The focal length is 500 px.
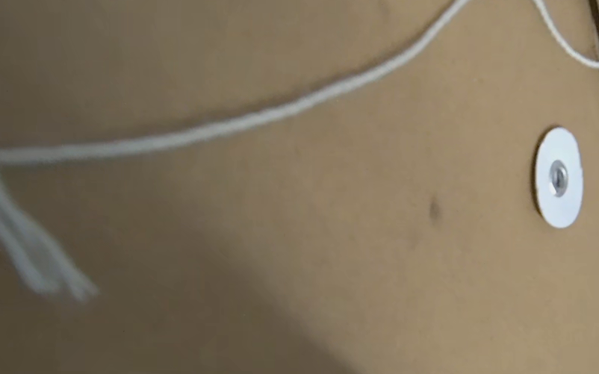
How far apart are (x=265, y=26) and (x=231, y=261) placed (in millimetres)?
32

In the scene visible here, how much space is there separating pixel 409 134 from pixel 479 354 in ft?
0.161

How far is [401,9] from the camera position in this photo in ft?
0.302

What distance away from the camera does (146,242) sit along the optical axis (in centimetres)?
6.7

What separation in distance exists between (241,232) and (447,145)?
47 millimetres

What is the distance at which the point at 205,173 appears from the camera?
7.2 cm

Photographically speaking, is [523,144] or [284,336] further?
[523,144]

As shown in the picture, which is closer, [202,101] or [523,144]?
[202,101]

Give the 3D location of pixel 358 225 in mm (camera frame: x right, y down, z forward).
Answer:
(10, 7, 85)

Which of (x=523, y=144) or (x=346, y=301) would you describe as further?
(x=523, y=144)

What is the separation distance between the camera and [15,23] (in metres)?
0.062

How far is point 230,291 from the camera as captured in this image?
0.238 ft

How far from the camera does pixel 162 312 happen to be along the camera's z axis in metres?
0.068

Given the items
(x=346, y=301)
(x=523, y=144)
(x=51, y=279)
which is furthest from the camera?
(x=523, y=144)

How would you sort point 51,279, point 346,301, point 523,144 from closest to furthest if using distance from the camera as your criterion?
1. point 51,279
2. point 346,301
3. point 523,144

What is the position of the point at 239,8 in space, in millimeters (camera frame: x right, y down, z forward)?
(-7, -22, 76)

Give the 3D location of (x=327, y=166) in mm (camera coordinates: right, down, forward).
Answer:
(5, -3, 82)

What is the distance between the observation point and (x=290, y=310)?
3.05 inches

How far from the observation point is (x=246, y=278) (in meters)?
0.074

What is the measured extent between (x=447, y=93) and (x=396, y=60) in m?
0.014

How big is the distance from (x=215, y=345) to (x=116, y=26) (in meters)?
0.039

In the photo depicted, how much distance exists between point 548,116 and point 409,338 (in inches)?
2.63

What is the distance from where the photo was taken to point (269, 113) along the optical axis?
0.252 feet
